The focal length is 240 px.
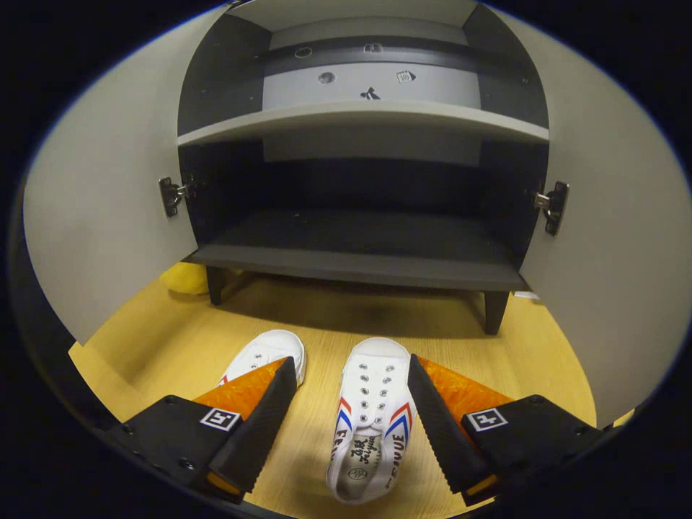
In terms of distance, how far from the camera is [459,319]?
0.32 m

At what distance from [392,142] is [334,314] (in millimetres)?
403

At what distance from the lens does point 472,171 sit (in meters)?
0.42

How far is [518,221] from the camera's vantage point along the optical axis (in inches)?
9.26

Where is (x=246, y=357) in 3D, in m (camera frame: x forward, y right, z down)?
(0.220, -0.112, 0.123)

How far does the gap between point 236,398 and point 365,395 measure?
13.1 centimetres

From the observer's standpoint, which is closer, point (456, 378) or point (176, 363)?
point (456, 378)

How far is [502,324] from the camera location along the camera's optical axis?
0.29m

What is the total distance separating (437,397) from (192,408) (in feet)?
0.38

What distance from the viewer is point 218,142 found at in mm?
290

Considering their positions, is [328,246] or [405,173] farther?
[405,173]

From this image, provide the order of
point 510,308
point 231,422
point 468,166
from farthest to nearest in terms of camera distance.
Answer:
point 468,166, point 510,308, point 231,422

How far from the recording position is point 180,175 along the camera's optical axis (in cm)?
23.5

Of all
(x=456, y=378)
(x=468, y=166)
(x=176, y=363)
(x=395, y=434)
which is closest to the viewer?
(x=456, y=378)

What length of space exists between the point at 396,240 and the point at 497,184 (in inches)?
8.71

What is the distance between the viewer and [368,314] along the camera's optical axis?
1.107 ft

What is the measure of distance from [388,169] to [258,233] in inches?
12.07

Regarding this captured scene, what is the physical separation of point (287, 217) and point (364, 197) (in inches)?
7.07

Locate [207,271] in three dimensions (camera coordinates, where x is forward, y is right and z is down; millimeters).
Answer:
(324, -223, 20)

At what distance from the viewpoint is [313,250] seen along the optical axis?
11.22 inches

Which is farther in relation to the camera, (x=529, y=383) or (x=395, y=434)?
(x=529, y=383)

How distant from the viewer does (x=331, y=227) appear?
0.36 metres

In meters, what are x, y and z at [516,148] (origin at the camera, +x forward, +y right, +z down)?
(0.215, 0.232, -0.178)
